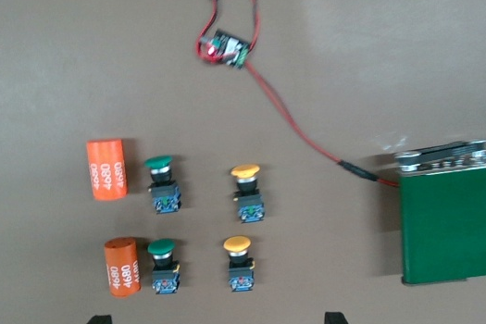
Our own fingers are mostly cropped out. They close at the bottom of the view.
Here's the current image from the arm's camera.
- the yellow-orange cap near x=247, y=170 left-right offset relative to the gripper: Right: 1.5 cm.
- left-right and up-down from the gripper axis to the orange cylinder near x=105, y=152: Left: 17.6 cm, up: 8.0 cm.
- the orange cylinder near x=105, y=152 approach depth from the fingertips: 32.6 cm.
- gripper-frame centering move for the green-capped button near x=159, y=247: Left: 11.4 cm, down: 6.0 cm.
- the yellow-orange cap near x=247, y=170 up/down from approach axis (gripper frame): Up: 5.4 cm.
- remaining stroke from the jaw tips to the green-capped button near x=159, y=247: 36.1 cm.
